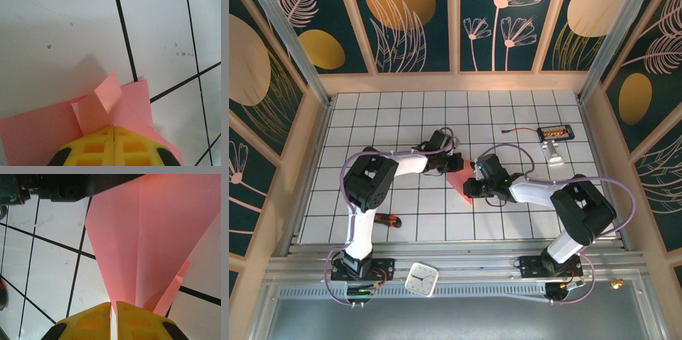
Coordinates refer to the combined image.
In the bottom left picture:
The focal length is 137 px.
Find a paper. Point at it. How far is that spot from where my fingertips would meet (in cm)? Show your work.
Where the fingertips would meet: pixel (113, 308), depth ≈ 9.3 cm
Paper: pixel (145, 243), depth ≈ 11.2 cm
Forward = object depth - fingertip depth = 11.2 - 9.3 = 1.9 cm
Right of the fingertips ≈ 2.6 cm
Down from the fingertips ≈ -4.7 cm
Distance = √(forward² + right² + down²) = √(1.9² + 2.6² + (-4.7)²) = 5.7 cm
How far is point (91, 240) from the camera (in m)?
0.143
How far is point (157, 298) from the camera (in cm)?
10.5
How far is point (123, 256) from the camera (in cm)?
12.2
